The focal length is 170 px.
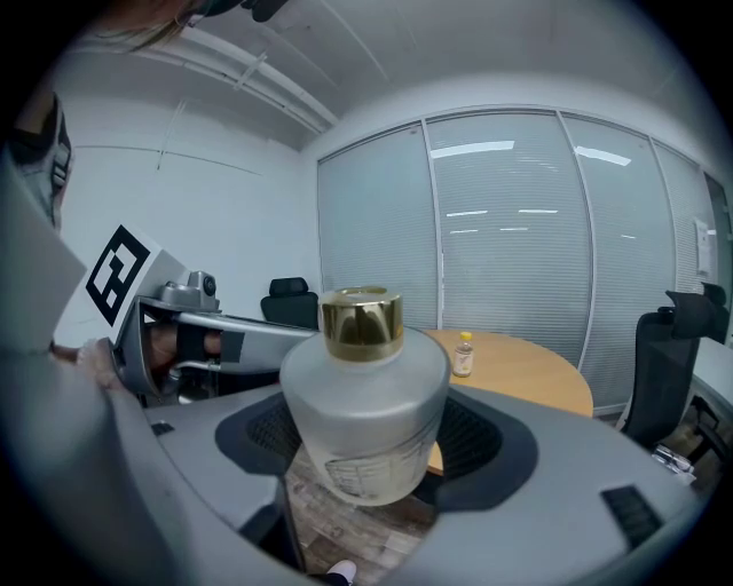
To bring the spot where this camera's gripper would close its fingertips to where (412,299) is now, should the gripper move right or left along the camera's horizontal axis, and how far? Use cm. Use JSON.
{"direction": "right", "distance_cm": 34.7}

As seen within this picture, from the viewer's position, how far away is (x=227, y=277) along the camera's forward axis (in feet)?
3.69

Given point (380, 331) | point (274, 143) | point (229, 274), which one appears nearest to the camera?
point (380, 331)

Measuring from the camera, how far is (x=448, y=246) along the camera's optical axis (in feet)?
3.59

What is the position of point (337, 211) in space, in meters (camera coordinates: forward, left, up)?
(1.472, 0.277, 0.759)

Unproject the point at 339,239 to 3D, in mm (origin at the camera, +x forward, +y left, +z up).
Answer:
(1502, 253, 491)

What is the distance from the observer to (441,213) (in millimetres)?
1079

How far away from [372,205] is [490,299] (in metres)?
1.12

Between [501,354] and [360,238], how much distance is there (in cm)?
126.2

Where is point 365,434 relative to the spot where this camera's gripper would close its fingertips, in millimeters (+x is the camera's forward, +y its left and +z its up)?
(-56, -6, 3)

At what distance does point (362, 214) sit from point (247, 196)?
1024 millimetres

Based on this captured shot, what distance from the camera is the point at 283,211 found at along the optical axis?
59.04 inches

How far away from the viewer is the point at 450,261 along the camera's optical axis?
110.3 centimetres

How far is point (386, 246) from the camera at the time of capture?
4.291ft

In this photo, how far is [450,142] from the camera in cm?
94.3

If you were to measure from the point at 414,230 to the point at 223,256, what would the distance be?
1.47 meters

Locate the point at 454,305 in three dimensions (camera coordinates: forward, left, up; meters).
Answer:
(1.132, -0.605, -0.076)

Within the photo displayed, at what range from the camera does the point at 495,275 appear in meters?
0.97

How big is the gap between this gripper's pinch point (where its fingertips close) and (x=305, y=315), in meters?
1.55

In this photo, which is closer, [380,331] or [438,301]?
[380,331]

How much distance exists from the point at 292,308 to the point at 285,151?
167.2cm

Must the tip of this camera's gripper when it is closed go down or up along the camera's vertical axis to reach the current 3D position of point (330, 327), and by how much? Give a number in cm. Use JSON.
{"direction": "up", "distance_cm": 4.2}

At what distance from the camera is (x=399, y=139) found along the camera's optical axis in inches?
43.60

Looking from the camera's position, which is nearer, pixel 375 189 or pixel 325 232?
pixel 375 189

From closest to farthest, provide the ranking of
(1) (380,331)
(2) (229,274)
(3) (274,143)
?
1. (1) (380,331)
2. (2) (229,274)
3. (3) (274,143)

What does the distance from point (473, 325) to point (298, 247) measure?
170.6cm
